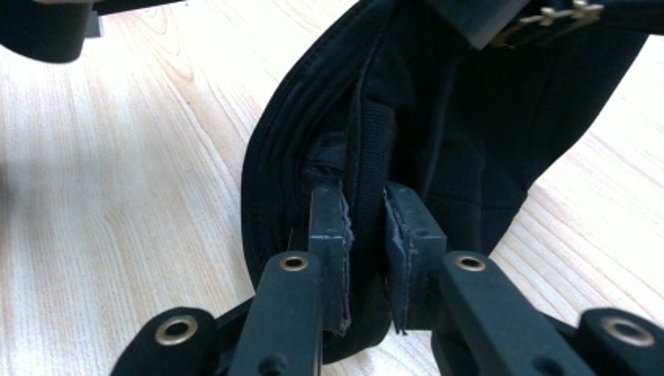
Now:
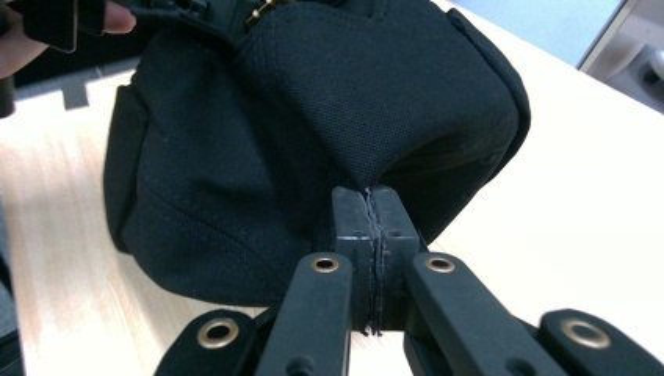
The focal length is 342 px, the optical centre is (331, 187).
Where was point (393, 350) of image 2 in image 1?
hidden
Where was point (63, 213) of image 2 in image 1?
[59, 143]
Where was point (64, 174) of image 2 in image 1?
[66, 103]
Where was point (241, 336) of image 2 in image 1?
on the gripper
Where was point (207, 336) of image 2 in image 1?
on the gripper
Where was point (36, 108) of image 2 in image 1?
hidden
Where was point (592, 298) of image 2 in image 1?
out of view
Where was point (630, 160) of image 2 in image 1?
out of view
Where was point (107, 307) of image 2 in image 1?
[102, 251]
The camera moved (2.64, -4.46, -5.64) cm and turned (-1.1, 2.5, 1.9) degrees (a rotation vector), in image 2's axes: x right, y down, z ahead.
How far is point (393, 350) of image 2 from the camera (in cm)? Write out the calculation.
Same point in image 1: hidden, so can't triangulate
Depth ≈ 20.7 cm
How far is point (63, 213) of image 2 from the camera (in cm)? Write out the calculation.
Same point in image 1: (59, 143)
Lens distortion: small
With the camera's turn undone = (59, 143) rotated by (1.1, -2.5, -1.9) degrees = (32, 144)
Parallax in y = 144 − 213 = -69 px
Pixels from centre = 144 − 187 = -43 px
Depth = (focal length × move down − pixels from centre × move ahead) ÷ parallax = (342 × (-4.46) − (-43) × (-5.64)) ÷ (-69) = (-1525.32 − 242.52) ÷ (-69) = -1767.84 ÷ (-69) = 25.6 cm
